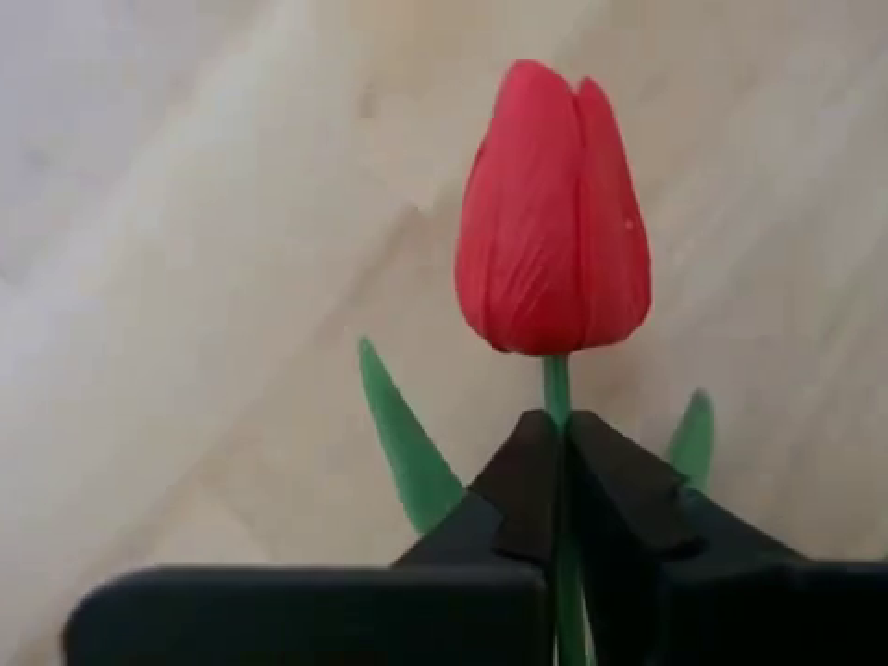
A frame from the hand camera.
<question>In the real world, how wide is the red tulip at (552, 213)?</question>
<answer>3.0 cm</answer>
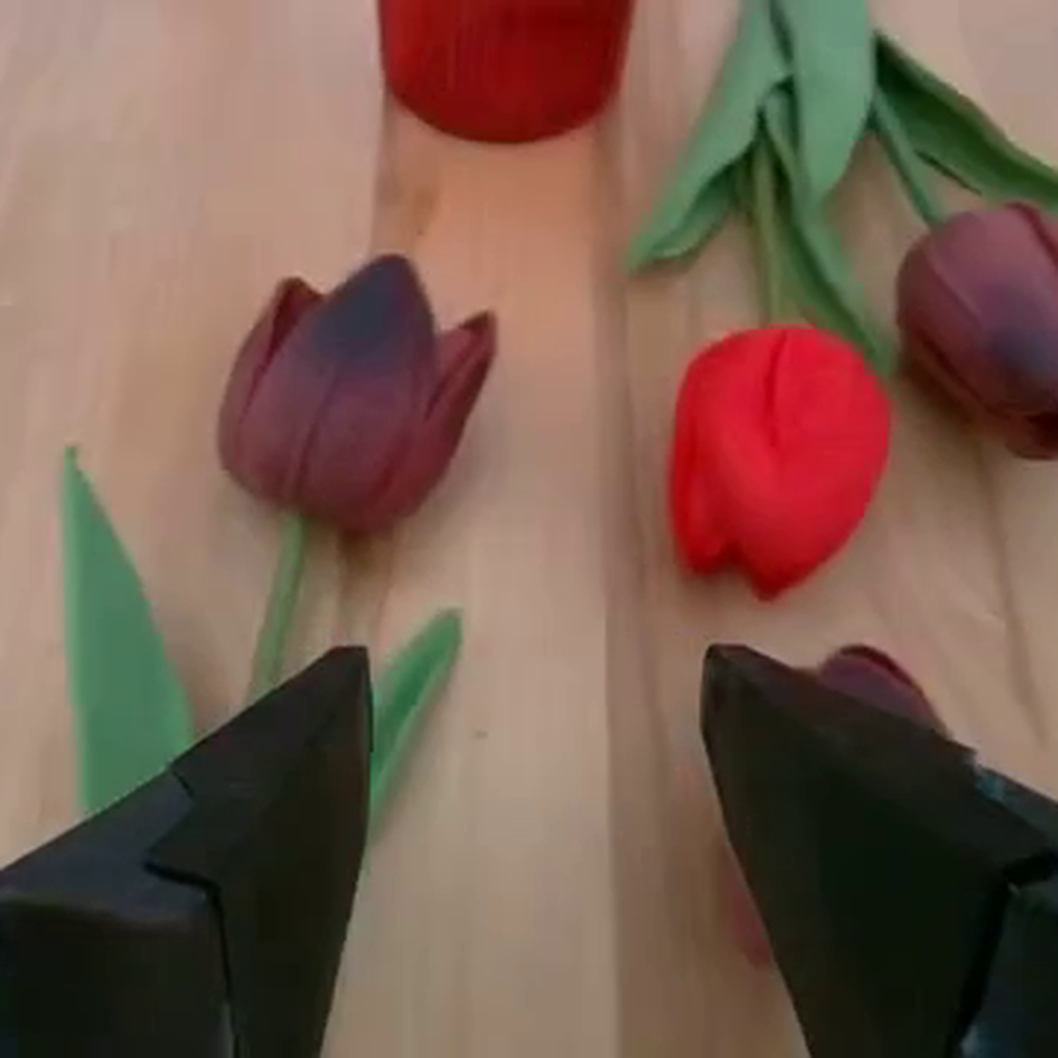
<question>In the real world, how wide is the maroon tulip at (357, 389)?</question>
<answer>4.3 cm</answer>
